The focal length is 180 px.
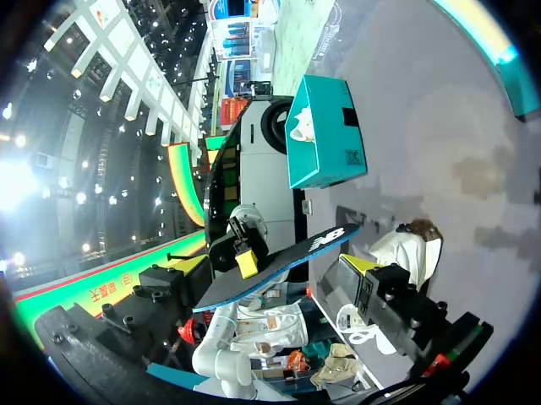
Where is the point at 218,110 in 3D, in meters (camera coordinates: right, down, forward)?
(-2.301, -3.431, 6.562)

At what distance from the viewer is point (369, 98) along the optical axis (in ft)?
1.168

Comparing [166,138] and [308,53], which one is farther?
[166,138]

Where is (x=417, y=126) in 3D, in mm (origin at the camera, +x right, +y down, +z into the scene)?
(258, -122, 230)

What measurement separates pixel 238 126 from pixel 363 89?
273.9 centimetres

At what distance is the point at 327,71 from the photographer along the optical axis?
1.794 feet

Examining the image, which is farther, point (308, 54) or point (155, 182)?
point (155, 182)

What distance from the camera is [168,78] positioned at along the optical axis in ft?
17.551

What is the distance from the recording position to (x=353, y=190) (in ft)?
1.637

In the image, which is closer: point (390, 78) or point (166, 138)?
point (390, 78)

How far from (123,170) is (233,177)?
14.408 ft

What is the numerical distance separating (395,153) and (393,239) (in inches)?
7.48

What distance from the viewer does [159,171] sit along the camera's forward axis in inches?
227.81

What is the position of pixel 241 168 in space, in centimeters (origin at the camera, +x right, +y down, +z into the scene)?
(-51.3, -40.2, 272.5)

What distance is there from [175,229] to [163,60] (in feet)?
23.374

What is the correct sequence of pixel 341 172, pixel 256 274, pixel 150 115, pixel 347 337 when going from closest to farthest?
pixel 256 274, pixel 341 172, pixel 347 337, pixel 150 115

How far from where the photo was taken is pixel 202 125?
657.8cm

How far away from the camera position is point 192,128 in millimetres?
6506

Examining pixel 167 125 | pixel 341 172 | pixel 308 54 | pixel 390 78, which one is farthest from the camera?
pixel 167 125

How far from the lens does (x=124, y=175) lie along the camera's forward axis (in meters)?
4.229

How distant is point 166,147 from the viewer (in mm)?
5987

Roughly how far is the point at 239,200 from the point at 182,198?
438.9 cm

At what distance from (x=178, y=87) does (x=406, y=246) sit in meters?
8.573
